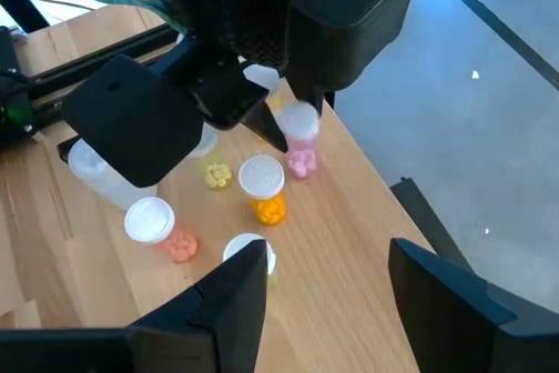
Give your best guess for how wide the pink medicine bottle at (153, 228) is.
=> About 2.2 centimetres.
For this image, determine the depth of the pink medicine bottle at (153, 228).
=> About 19.7 centimetres.
